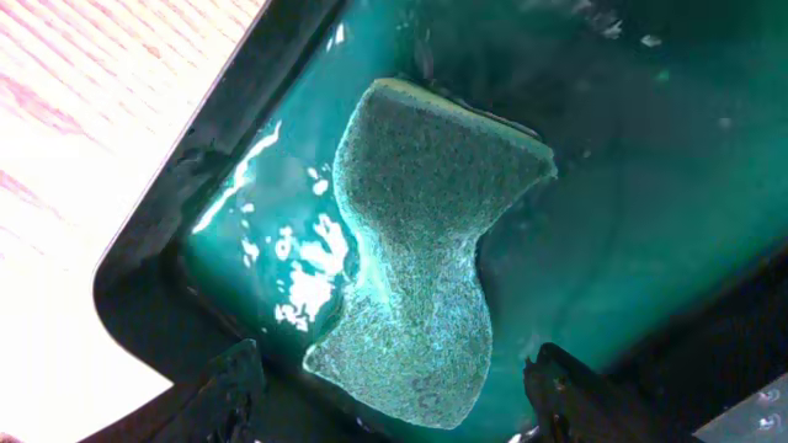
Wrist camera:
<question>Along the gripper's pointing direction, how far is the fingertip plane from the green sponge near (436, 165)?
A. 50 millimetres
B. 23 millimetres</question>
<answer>A</answer>
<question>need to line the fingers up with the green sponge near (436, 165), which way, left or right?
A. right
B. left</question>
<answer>A</answer>
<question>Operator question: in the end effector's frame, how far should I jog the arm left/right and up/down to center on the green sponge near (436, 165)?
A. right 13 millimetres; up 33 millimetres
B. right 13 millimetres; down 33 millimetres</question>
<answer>A</answer>
